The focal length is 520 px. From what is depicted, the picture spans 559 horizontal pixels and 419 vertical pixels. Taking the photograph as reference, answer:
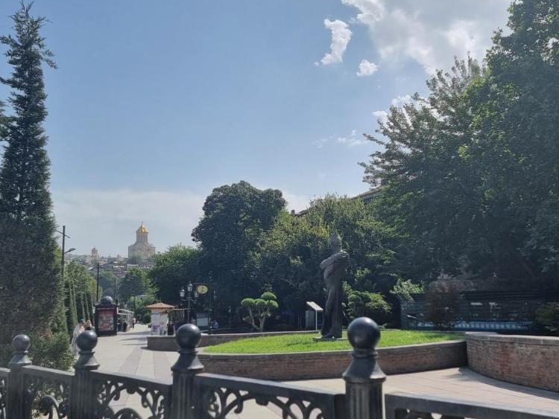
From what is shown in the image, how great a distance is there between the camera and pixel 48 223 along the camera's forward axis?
27.5 ft

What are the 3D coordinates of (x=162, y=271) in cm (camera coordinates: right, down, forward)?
(-1162, 622, 5137)

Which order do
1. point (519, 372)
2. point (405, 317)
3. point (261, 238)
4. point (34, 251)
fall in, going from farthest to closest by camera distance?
point (261, 238)
point (405, 317)
point (519, 372)
point (34, 251)

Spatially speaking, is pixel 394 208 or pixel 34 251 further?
pixel 394 208

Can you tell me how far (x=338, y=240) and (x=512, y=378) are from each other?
20.2ft

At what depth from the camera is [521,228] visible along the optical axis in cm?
2025

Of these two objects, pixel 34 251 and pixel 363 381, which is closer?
pixel 363 381

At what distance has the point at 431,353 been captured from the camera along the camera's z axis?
1321 cm

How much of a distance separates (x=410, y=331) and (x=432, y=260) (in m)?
6.36

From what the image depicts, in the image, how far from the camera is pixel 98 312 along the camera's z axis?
33607 millimetres

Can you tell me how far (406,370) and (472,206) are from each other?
10.4m

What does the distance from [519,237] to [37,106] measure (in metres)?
18.8

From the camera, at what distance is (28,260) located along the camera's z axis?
8066mm

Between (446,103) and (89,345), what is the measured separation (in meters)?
23.0

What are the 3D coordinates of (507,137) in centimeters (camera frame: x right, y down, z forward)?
(808, -254, 1839)

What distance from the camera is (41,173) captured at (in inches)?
332

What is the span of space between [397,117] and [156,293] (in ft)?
122

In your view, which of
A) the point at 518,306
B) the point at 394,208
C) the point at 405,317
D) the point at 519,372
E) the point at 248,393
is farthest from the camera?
the point at 394,208

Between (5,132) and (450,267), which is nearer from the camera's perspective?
(5,132)

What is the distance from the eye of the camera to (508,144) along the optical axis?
1835cm

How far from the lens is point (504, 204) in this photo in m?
20.5

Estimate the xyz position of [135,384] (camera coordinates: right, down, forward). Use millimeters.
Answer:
(-835, 1017, 2957)

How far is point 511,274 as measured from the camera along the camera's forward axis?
22554 millimetres
